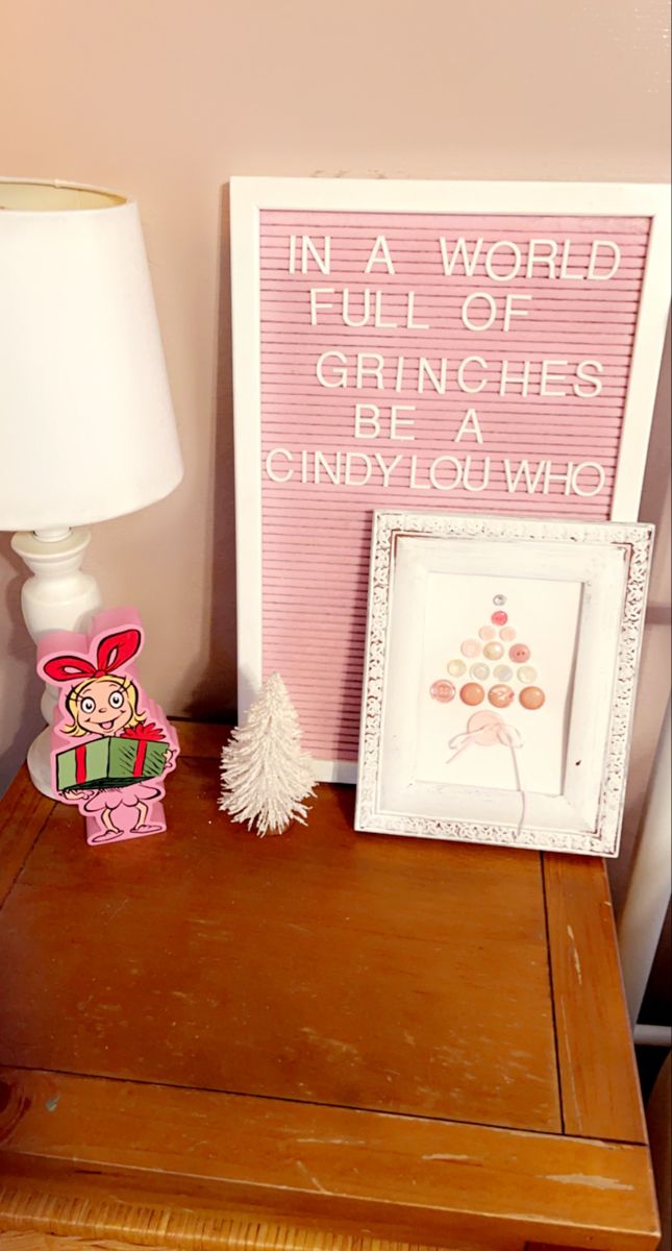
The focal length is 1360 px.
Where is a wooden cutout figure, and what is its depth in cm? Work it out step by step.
Location: (107, 730)
Edges: (95, 617), (125, 837)
Span in the image = √((125 − 95)² + (837 − 617)²) = 222 px
Real span ≈ 15.4 cm
Depth = focal length × real span / span in the image = 1360 × 15.4 / 222 = 94.3 cm
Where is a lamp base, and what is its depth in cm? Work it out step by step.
Location: (54, 612)
Edges: (42, 792), (58, 532)
Span in the image = √((58 − 42)² + (792 − 532)²) = 260 px
Real span ≈ 18.5 cm
Depth = focal length × real span / span in the image = 1360 × 18.5 / 260 = 96.8 cm
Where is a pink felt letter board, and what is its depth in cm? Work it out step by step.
Location: (421, 388)
Edges: (241, 713), (571, 188)
Span in the image = √((571 − 241)² + (713 − 188)²) = 620 px
Real span ≈ 41.9 cm
Depth = focal length × real span / span in the image = 1360 × 41.9 / 620 = 91.9 cm
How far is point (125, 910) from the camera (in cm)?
92.8
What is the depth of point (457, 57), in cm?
86.1
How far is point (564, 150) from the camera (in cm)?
87.9
